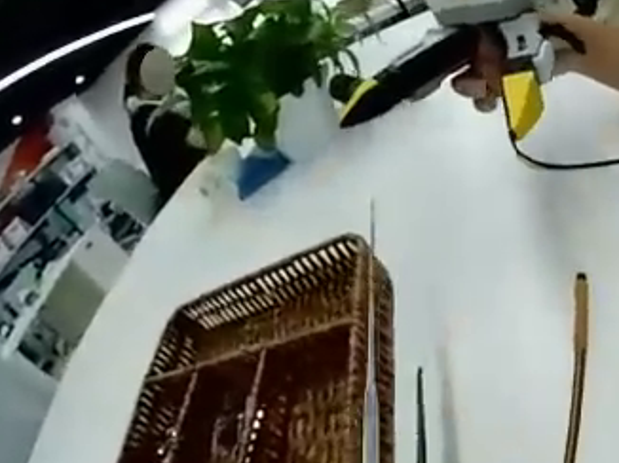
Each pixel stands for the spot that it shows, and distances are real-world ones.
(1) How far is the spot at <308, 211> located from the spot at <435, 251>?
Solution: 9.6 inches
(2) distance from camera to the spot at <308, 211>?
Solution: 21.7 inches
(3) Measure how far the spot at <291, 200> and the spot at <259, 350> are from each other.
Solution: 13.8 inches
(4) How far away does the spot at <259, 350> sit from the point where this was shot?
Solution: 11.7 inches
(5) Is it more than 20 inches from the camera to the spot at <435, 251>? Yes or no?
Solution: No
